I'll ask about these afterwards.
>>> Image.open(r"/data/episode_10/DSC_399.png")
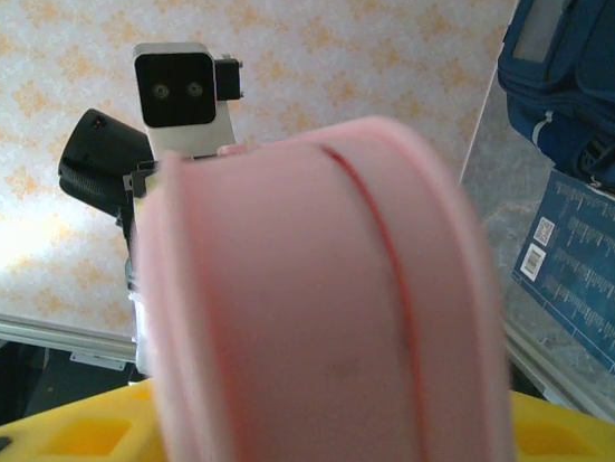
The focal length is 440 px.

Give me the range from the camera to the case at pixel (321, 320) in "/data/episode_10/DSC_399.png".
about 54 millimeters

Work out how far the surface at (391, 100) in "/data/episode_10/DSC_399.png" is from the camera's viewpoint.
about 752 millimeters

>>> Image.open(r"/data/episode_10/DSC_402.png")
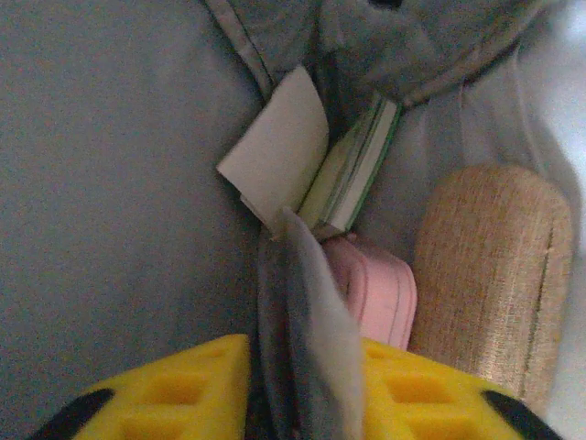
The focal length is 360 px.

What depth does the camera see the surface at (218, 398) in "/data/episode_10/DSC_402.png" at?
about 62 millimeters

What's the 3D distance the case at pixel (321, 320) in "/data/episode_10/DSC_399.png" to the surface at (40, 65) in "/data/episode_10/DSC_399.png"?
about 831 millimeters

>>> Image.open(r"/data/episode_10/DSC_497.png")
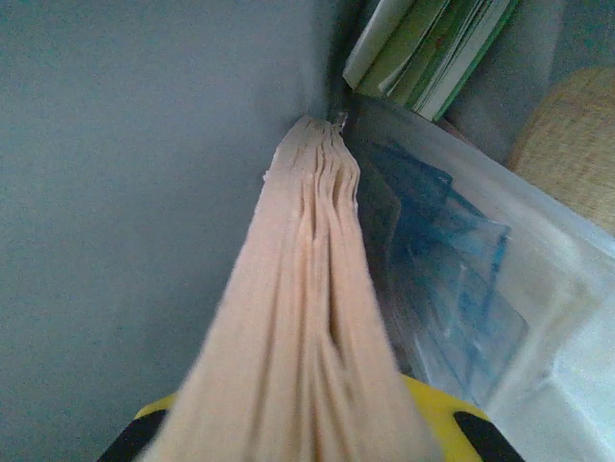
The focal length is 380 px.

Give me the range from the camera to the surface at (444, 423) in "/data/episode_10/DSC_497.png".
about 60 millimeters

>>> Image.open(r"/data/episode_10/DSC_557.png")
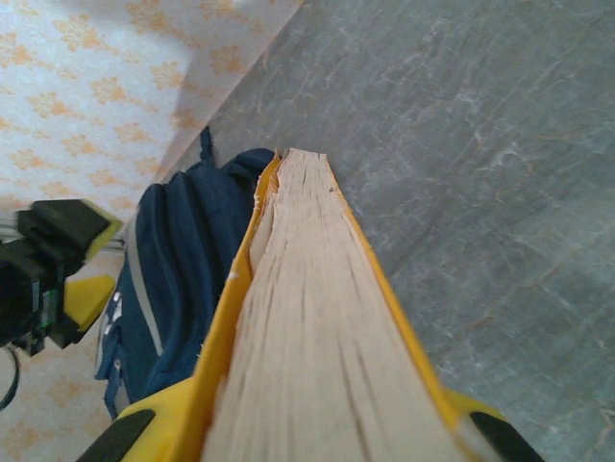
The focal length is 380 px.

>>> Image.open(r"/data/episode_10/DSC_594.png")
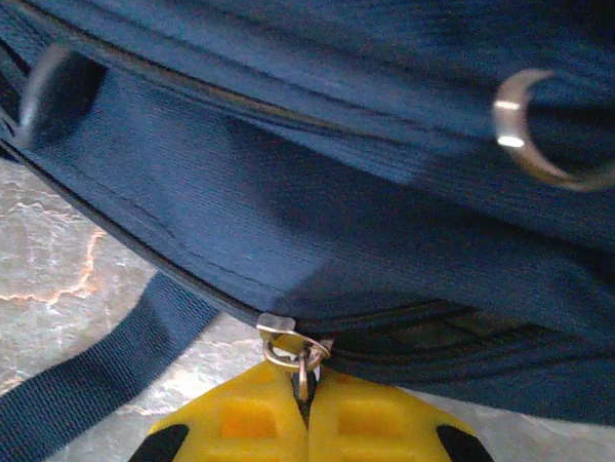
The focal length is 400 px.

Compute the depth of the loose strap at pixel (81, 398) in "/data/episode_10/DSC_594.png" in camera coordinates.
about 133 millimeters

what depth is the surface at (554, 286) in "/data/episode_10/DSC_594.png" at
about 78 millimeters

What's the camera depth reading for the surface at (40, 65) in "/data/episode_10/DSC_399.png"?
about 705 millimeters

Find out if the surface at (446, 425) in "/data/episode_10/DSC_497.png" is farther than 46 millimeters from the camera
yes

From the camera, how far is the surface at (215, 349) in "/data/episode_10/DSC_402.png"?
about 81 millimeters

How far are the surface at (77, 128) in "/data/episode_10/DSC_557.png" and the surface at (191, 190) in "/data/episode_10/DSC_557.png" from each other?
about 357 millimeters

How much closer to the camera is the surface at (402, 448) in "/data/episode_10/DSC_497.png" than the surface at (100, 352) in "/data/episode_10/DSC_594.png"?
81 millimeters

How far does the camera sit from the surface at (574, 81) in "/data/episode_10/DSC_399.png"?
about 365 millimeters

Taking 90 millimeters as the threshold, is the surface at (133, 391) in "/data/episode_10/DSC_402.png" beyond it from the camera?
no

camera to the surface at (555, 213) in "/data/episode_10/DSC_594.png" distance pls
about 74 millimeters

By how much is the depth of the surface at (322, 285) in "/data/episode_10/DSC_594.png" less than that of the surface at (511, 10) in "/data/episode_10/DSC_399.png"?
631 millimeters

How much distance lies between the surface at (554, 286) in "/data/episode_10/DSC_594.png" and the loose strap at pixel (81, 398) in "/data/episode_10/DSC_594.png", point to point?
about 143 millimeters

